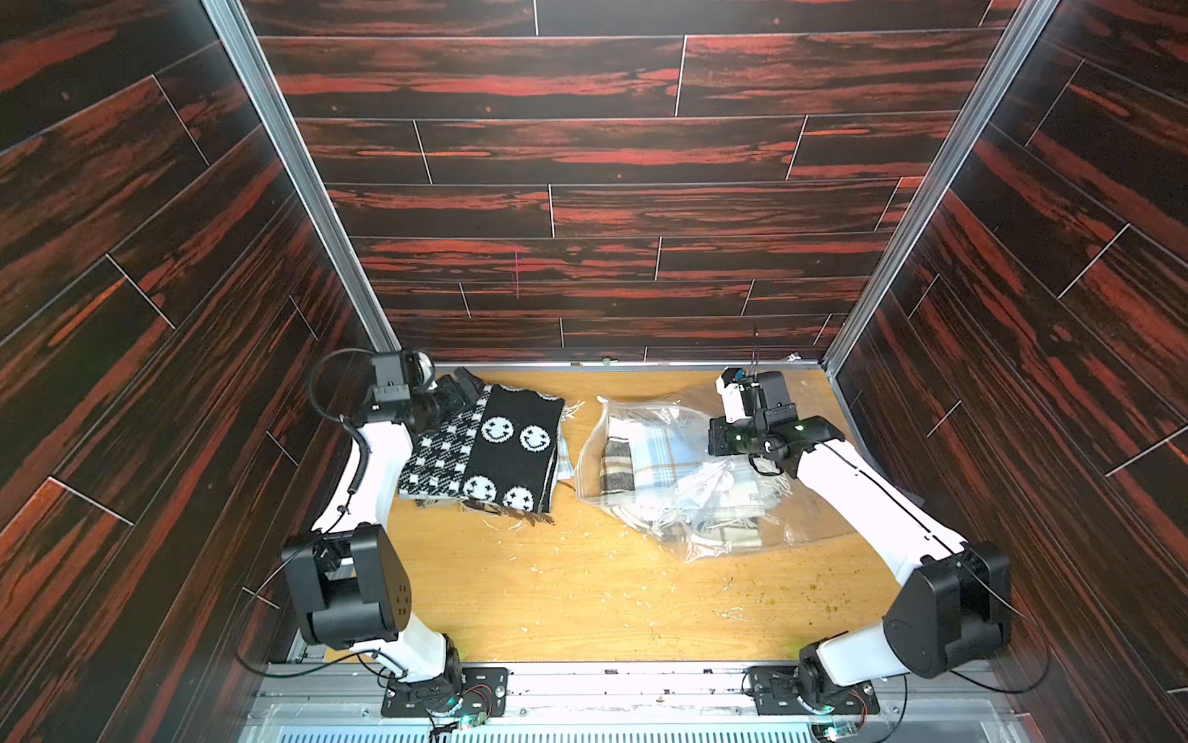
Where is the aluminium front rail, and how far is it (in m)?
(958, 698), 0.748 m
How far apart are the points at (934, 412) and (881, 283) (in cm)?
32.5
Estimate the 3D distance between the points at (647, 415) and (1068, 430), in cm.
65.2
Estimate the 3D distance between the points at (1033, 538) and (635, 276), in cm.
83.0
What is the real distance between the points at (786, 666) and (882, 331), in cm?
75.5
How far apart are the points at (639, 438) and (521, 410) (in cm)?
27.6
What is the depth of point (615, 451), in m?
1.02
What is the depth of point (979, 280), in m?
0.78
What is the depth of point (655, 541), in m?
0.90
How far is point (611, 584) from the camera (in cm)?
86.8
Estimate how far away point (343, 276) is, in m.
1.00
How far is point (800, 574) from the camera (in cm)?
88.2
